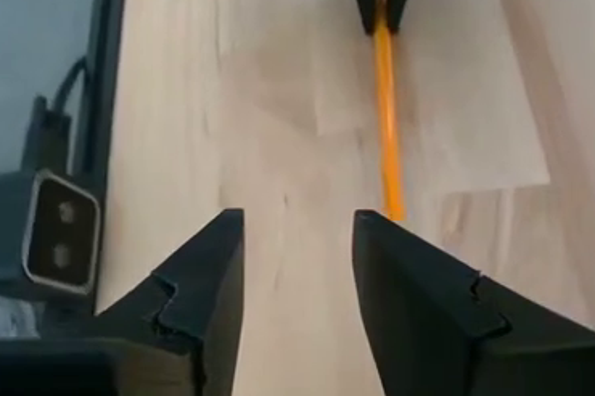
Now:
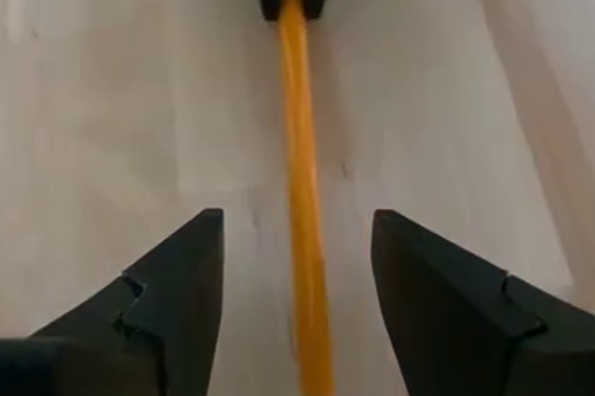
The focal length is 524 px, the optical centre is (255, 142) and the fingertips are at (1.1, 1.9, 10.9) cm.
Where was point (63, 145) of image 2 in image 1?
[253, 115]
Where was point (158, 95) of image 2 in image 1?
[304, 84]
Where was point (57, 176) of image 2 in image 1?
[251, 131]
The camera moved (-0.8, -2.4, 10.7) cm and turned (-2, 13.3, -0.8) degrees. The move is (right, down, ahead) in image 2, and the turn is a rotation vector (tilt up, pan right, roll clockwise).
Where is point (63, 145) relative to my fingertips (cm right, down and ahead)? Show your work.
Match in image 1: (253, 115)
Lens distortion: small
Corrected for the turn = (253, 115) rotated by (2, -13.3, 0.8) degrees = (129, 95)
Parallax in x = 129 - 63 = 66 px
Pixels from centre = 129 - 255 = -126 px
Depth = (focal length * move right - pixels from centre * move ahead) / parallax = (524 * (-0.8) - (-126) * 10.7) / 66 = (-419.2 - (-1348.2)) / 66 = 929 / 66 = 14.1 cm
Right of the camera = (x - centre x) * depth / focal length = (63 - 255) * 14.1 / 524 = -5.2 cm
Down from the camera = (y - centre y) * depth / focal length = (145 - 142) * 14.1 / 524 = 0.1 cm
Offset = (right, down, depth) - fingertips = (-5.2, 0.1, 14.1) - (1.1, 1.9, 10.9) = (-6.3, -1.8, 3.2) cm
Between the fingers? no
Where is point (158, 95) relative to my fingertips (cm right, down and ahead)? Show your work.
Match in image 1: (304, 84)
Lens distortion: small
Corrected for the turn = (304, 84) rotated by (2, -13.3, 0.8) degrees = (183, 65)
Parallax in y = 65 - 95 = -30 px
Pixels from centre = 65 - 142 = -77 px
Depth = (focal length * move down - pixels from centre * move ahead) / parallax = (524 * (-2.4) - (-77) * 10.7) / (-30) = (-1257.6 - (-823.9)) / (-30) = -433.7 / (-30) = 14.5 cm
Right of the camera = (x - centre x) * depth / focal length = (158 - 255) * 14.5 / 524 = -2.7 cm
Down from the camera = (y - centre y) * depth / focal length = (95 - 142) * 14.5 / 524 = -1.3 cm
Offset = (right, down, depth) - fingertips = (-2.7, -1.3, 14.5) - (1.1, 1.9, 10.9) = (-3.8, -3.2, 3.6) cm
Between the fingers? no
